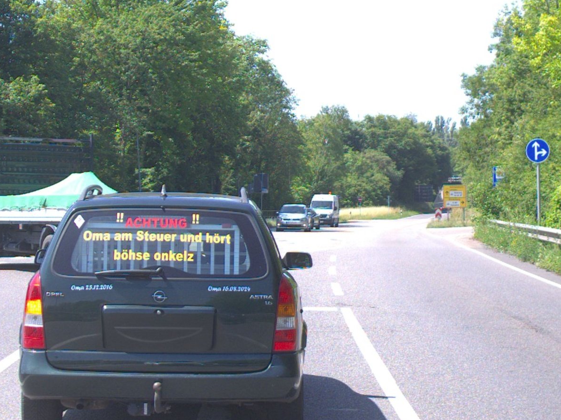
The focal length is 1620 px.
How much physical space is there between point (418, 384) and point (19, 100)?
60.1 meters

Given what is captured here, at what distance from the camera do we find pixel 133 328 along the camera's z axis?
8792 millimetres

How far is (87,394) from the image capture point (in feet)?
28.4

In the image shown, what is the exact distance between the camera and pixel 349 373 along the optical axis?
43.3ft

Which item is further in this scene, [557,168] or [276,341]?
[557,168]

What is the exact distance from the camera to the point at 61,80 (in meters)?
74.6

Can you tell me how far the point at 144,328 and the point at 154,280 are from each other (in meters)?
0.26

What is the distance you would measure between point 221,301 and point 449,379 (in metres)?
4.51

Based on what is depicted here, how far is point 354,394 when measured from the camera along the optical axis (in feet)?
38.7

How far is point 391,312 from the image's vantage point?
64.5 ft

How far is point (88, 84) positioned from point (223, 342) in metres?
69.8

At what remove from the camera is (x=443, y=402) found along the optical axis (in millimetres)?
11543

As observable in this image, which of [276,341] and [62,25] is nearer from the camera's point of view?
[276,341]

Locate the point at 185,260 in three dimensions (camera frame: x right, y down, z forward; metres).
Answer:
(-0.56, 0.30, 9.48)

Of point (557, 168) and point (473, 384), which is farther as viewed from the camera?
point (557, 168)

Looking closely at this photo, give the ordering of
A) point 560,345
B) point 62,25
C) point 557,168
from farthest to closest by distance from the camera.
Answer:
point 62,25 > point 557,168 > point 560,345

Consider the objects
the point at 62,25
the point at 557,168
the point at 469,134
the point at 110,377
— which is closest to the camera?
the point at 110,377

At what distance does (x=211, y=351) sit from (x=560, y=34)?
153ft

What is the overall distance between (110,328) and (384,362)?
5625mm

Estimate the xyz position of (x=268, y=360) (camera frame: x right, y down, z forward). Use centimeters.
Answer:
(-7, 81, 879)

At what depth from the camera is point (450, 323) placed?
18315mm

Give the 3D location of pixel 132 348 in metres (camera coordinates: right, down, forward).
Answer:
(-0.80, 0.74, 8.72)

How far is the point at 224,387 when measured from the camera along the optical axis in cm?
864
